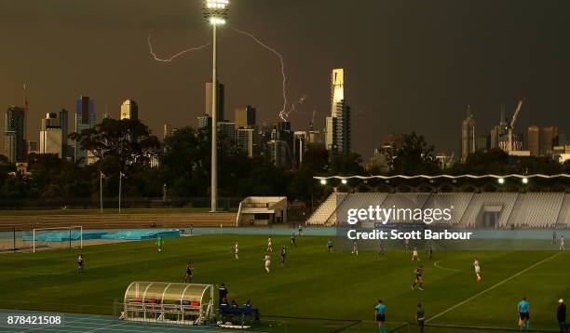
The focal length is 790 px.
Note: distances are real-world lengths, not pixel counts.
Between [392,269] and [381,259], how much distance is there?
7.35m

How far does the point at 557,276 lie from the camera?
174 ft

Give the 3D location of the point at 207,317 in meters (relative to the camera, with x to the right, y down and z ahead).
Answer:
(-3.61, 7.03, 36.53)

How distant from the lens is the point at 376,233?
7844cm

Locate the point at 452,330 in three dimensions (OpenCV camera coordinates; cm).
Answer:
(709, 697, 3338)

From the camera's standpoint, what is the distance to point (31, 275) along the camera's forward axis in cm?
5594

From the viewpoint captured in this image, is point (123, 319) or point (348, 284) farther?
point (348, 284)

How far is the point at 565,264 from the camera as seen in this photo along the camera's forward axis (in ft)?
200

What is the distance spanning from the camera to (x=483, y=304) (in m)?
41.2

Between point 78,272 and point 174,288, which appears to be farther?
point 78,272

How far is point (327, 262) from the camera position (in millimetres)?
63406

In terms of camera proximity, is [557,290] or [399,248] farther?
[399,248]

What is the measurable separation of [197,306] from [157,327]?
2.04 meters

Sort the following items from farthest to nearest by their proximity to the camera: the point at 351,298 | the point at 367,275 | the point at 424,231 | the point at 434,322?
the point at 424,231 > the point at 367,275 > the point at 351,298 > the point at 434,322

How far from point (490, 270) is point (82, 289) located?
29032mm

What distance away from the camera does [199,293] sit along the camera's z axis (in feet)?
119

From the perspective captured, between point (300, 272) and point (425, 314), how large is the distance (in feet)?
63.9

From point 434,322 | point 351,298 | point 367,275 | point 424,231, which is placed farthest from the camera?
point 424,231

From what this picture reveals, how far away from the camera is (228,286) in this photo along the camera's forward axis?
4966 centimetres

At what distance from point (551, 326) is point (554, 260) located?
101 feet

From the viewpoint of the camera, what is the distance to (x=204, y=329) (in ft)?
115

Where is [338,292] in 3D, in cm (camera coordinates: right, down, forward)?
(315, 742, 4625)

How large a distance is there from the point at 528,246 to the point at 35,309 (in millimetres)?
53484
